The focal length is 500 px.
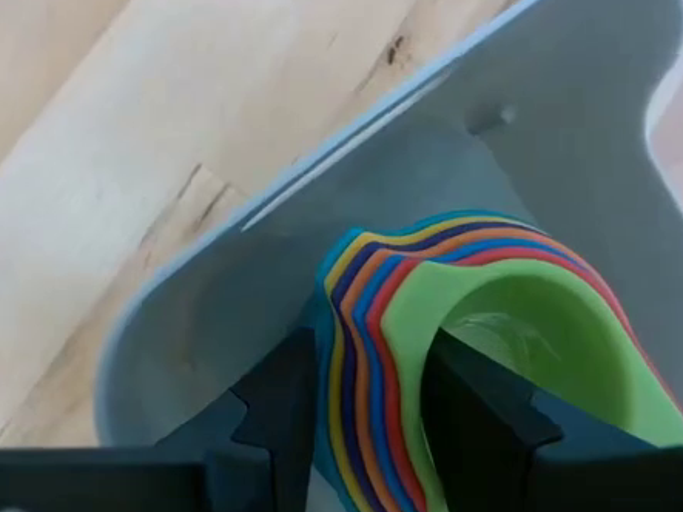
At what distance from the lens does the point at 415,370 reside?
0.292ft

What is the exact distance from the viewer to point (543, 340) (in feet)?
0.365

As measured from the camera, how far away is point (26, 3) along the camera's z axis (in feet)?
0.423

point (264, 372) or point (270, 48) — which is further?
point (270, 48)

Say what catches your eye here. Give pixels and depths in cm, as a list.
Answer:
- stacked bowl walls [361,397]: 9.3 cm

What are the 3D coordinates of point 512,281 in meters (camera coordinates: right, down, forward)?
(0.034, 0.005, 0.102)

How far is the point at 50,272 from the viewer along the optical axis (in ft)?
0.449

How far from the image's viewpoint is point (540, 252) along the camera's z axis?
105 mm

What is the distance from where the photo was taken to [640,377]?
0.350 feet

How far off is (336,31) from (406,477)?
0.402 ft

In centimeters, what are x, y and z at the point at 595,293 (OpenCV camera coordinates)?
(5.3, 0.8, 10.6)

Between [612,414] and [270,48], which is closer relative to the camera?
[612,414]

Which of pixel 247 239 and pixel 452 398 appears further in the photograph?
pixel 247 239

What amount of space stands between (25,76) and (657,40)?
190 mm

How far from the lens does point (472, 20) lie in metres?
0.159

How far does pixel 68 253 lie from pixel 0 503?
0.117m

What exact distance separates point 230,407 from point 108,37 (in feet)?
0.380

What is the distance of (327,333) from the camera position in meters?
0.100
